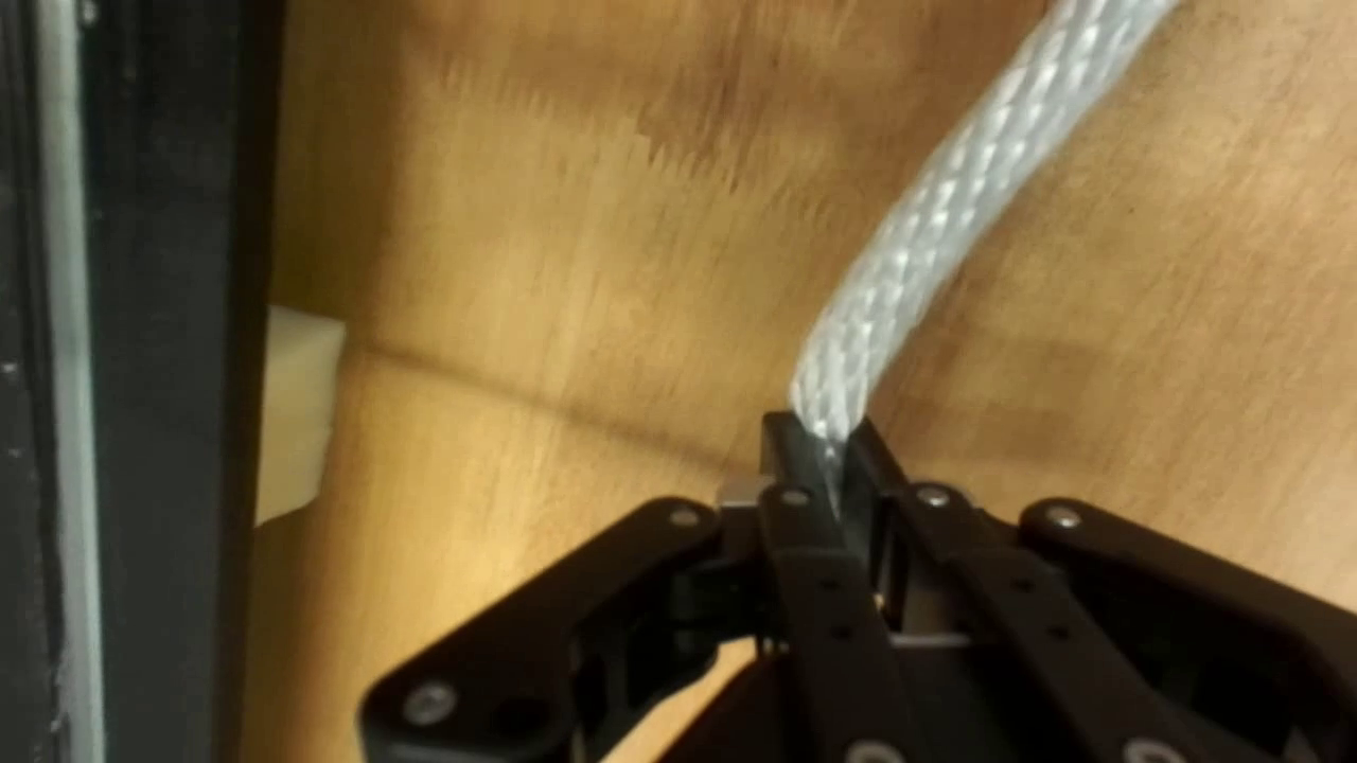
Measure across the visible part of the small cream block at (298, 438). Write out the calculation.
Real span ≈ 5.3 cm
Opposite edges: (294, 511), (307, 313)
Span in the image = sqrt((307 - 294)^2 + (511 - 313)^2) = 198 px
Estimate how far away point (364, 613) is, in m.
0.230
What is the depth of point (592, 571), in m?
0.106
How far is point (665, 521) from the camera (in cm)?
11.8
